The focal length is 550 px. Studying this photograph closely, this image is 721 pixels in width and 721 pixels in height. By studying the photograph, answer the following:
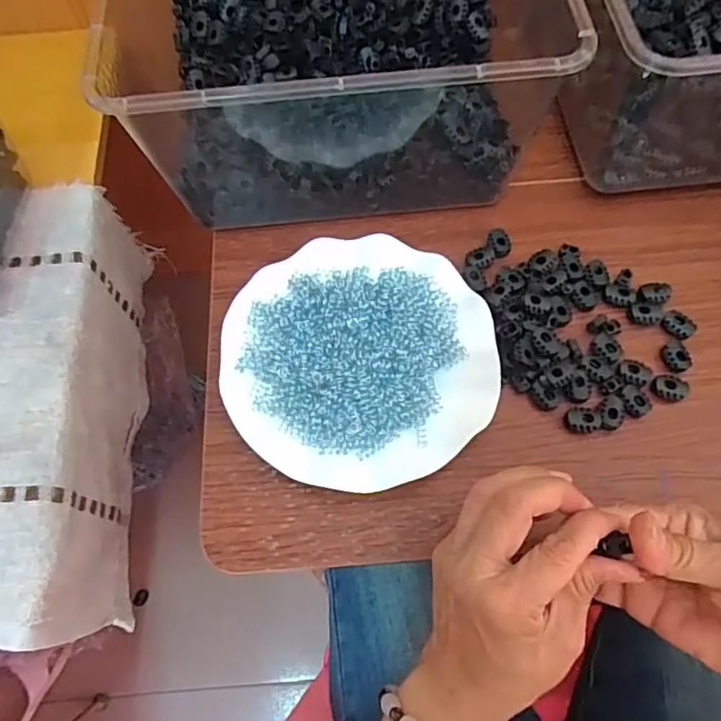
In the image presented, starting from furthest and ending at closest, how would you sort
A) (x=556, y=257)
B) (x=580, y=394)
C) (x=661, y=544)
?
(x=556, y=257) → (x=580, y=394) → (x=661, y=544)

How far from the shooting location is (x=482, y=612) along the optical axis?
0.256 m

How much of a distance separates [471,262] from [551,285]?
2.39 inches

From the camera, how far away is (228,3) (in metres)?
0.449

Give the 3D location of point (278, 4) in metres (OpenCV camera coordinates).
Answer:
(-0.066, -0.287, 0.446)

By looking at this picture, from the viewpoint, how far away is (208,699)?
0.817 meters

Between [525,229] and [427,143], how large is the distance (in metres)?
0.110

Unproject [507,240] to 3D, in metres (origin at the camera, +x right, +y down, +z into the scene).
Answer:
(0.113, -0.092, 0.426)

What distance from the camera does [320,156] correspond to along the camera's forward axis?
0.439m

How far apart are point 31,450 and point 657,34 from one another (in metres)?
0.563

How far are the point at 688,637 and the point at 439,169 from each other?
0.326 metres

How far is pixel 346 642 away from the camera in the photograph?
0.431 m

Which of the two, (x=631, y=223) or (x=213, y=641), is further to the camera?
(x=213, y=641)

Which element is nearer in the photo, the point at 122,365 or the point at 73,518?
the point at 73,518

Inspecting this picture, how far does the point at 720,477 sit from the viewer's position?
35.7 cm

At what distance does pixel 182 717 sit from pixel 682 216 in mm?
878

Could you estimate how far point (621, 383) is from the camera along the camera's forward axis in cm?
37.9

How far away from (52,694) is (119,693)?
0.085 meters

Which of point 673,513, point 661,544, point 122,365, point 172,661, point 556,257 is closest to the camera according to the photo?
point 661,544

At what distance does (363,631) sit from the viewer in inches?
16.72

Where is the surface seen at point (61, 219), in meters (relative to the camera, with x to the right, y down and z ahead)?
(-0.263, -0.124, 0.487)

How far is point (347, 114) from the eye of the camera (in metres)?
0.457

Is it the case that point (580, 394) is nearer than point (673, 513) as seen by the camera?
No
